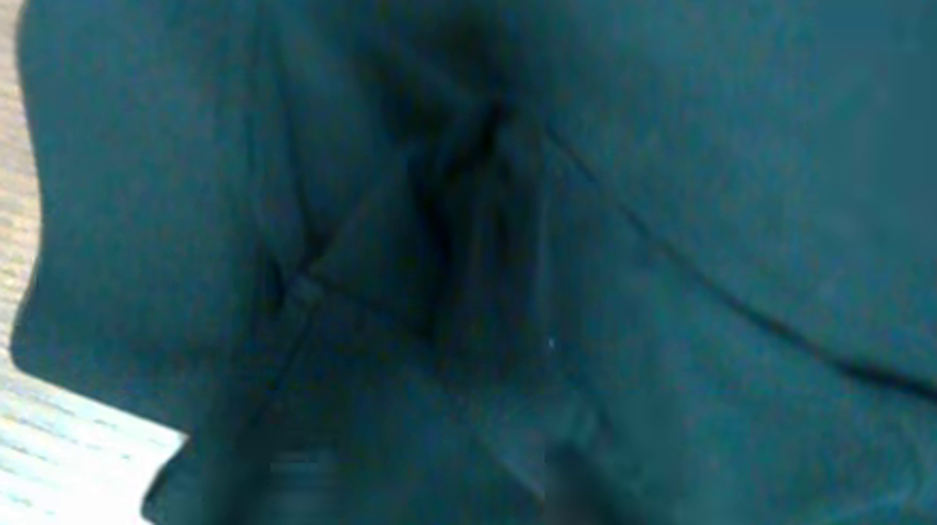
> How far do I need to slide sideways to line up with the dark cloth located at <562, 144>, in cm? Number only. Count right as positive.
4.8
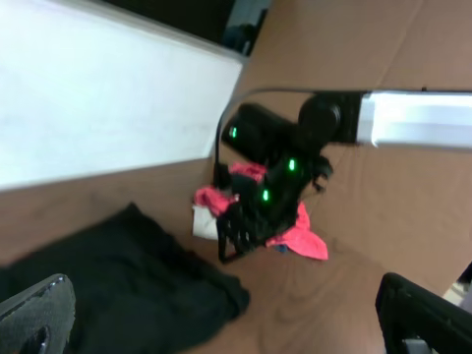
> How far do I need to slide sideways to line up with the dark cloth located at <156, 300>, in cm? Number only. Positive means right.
-9.7
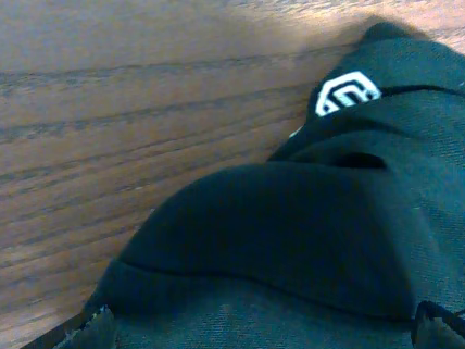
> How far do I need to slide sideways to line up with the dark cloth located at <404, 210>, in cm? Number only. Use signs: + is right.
5.1
